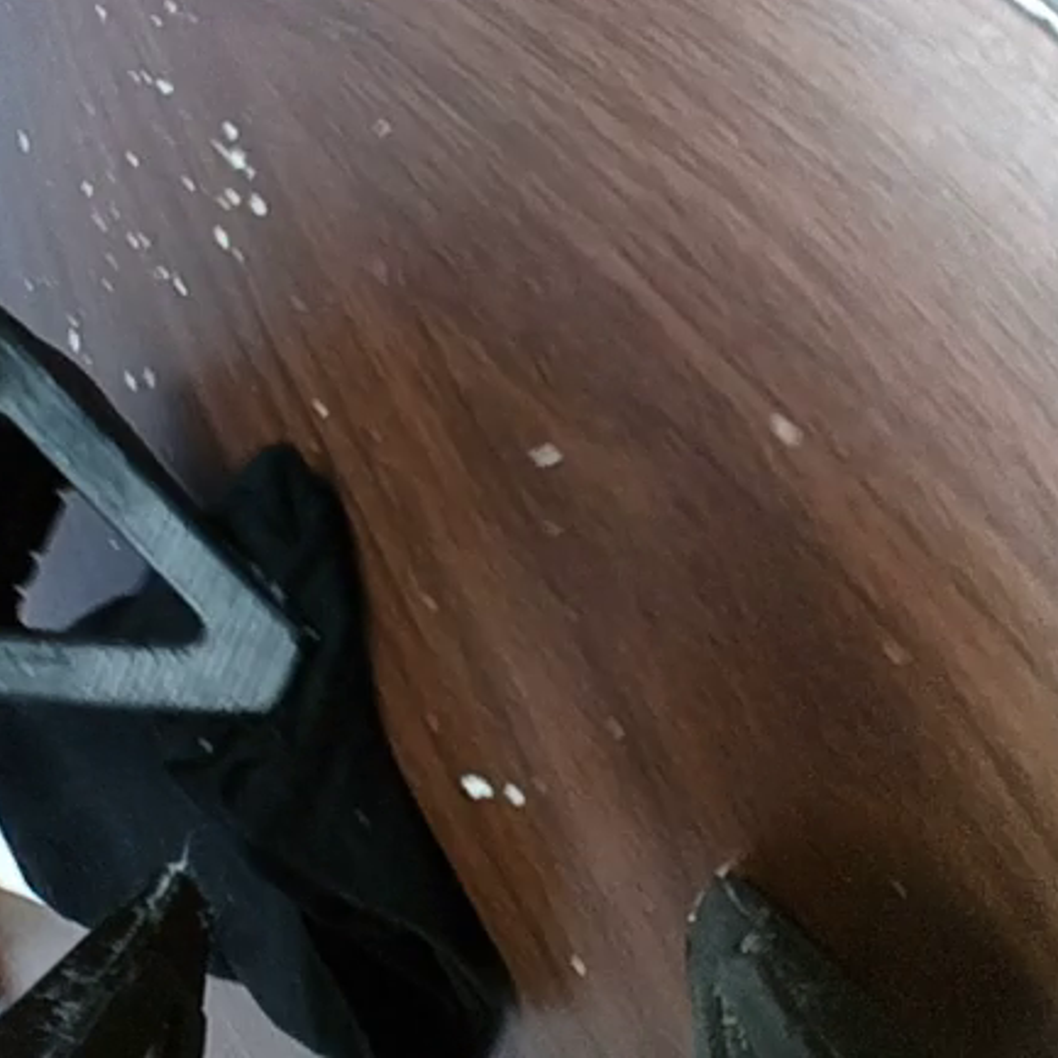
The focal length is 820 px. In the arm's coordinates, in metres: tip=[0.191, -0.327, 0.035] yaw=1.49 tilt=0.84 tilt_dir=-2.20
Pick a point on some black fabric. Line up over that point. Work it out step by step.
Black fabric: pixel (350, 929)
Where the gripper would land: (564, 859)
Offset right in the image ≈ -0.034 m
Offset up in the image ≈ -0.022 m
Image right, in the arm's axes = (cos(yaw), sin(yaw)) = (cos(1.49), sin(1.49)) = (0.081, 0.997)
Image up, in the arm's axes = (-sin(yaw), cos(yaw)) = (-0.997, 0.081)
Move = offset right × image right + offset up × image up = -0.034 × (0.081, 0.997) + (-0.022) × (-0.997, 0.081) = (0.019, -0.036) m
Goal = tip + move = (0.191, -0.327) + (0.019, -0.036) = (0.210, -0.363) m
Distance to move = √(0.019² + (-0.036)²) = 0.041 m
Already lined up (within 0.02 m)? 0.041 ≥ 0.02, so no
